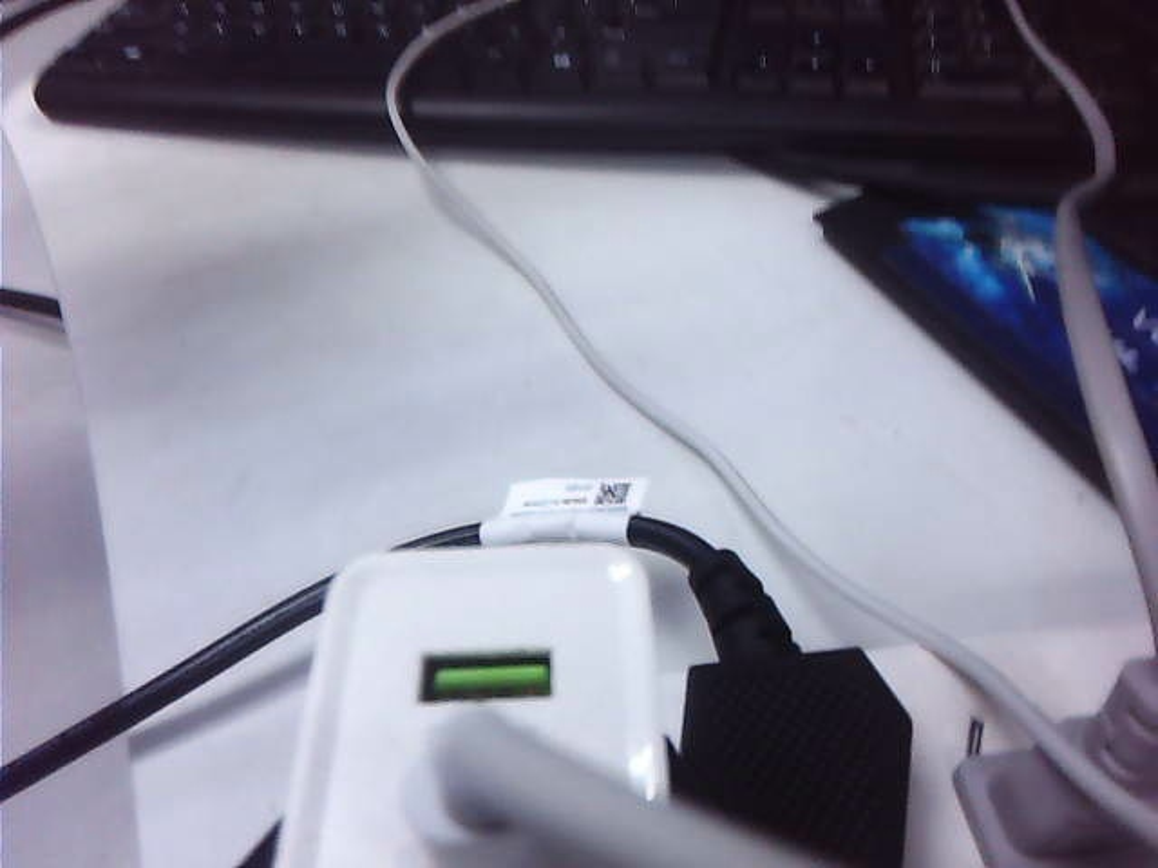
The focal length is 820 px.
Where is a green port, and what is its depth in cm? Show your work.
Pixel: (516, 673)
Edges: (421, 679), (551, 673)
Apparent span = √((551 − 421)² + (679 − 673)²) = 130 px
Actual span ≈ 1.2 cm
Depth = focal length × actual span / apparent span = 820 × 1.2 / 130 = 7.6 cm
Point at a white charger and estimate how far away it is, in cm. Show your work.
Pixel: (536, 633)
Edges: (307, 709), (656, 702)
Apparent span = √((656 − 307)² + (709 − 702)²) = 349 px
Actual span ≈ 3.3 cm
Depth = focal length × actual span / apparent span = 820 × 3.3 / 349 = 7.8 cm
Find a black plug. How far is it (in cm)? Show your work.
Pixel: (798, 740)
Edges: (685, 698), (909, 719)
Apparent span = √((909 − 685)² + (719 − 698)²) = 225 px
Actual span ≈ 3.4 cm
Depth = focal length × actual span / apparent span = 820 × 3.4 / 225 = 12.4 cm
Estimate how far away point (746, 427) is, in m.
0.235
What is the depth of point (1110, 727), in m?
0.112
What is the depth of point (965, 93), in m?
0.311
